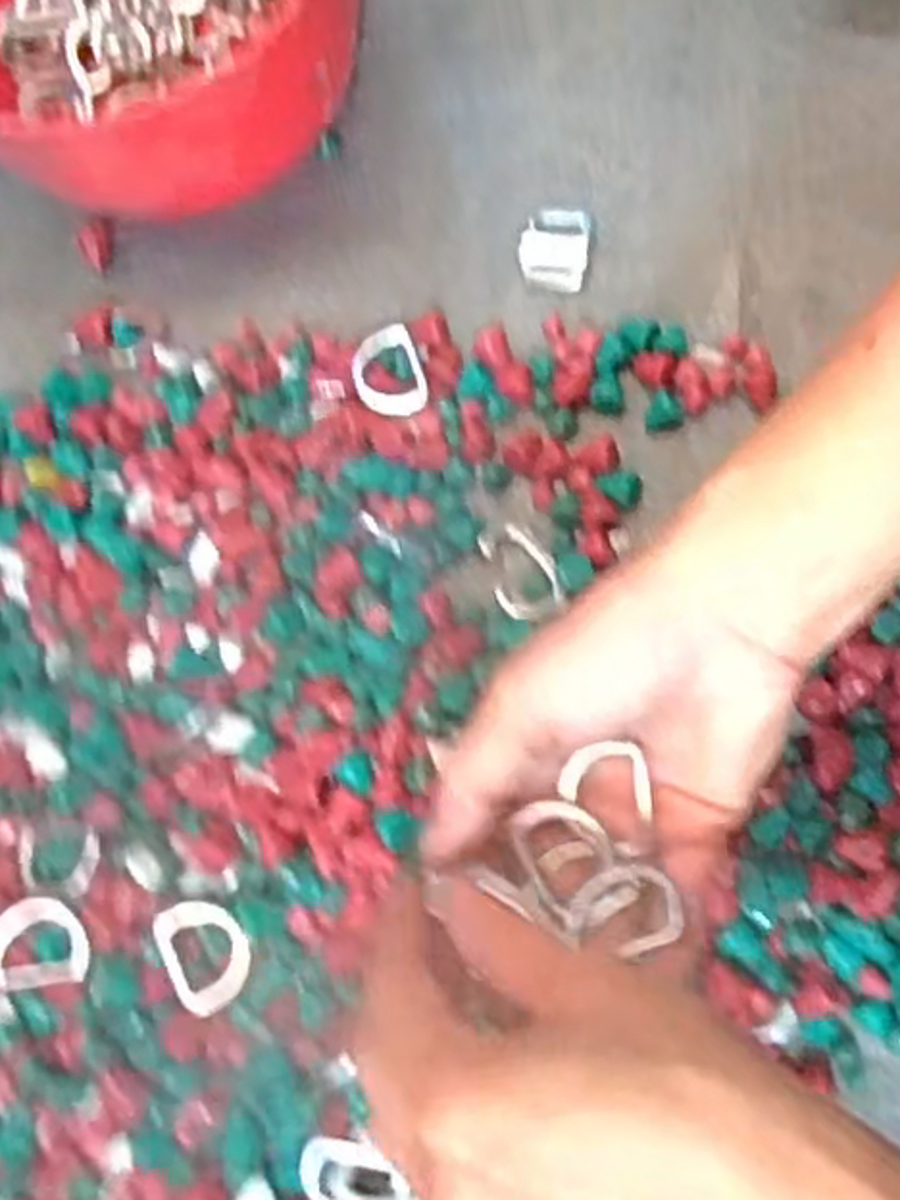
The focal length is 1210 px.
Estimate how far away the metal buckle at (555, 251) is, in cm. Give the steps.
Edges: (555, 208), (556, 293)
Actual size ≈ 3.4 cm
Apparent size = √((556 - 555)² + (293 - 208)²) = 85 px
Depth = focal length × actual size / apparent size = 1210 × 3.4 / 85 = 48.4 cm
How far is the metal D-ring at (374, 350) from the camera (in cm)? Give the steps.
Edges: (391, 323), (391, 417)
Actual size ≈ 3.5 cm
Apparent size = 417 - 323 = 94 px
Depth = focal length × actual size / apparent size = 1210 × 3.5 / 94 = 45.1 cm
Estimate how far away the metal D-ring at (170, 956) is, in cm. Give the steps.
Edges: (200, 900), (200, 1017)
Actual size ≈ 4.0 cm
Apparent size = 1017 - 900 = 117 px
Depth = focal length × actual size / apparent size = 1210 × 4.0 / 117 = 41.4 cm
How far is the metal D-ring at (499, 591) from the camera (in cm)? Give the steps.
Edges: (508, 521), (537, 621)
Actual size ≈ 3.9 cm
Apparent size = √((537 - 508)² + (621 - 521)²) = 104 px
Depth = focal length × actual size / apparent size = 1210 × 3.9 / 104 = 45.4 cm
